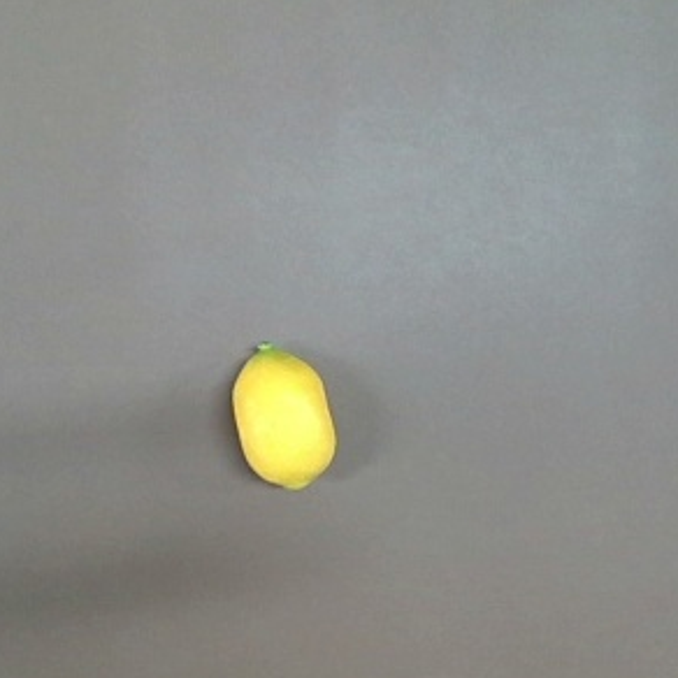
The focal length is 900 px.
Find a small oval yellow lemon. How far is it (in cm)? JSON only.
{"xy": [286, 433], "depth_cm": 54.2}
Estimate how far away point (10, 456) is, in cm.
59.4
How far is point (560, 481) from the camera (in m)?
0.61
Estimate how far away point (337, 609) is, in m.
0.62
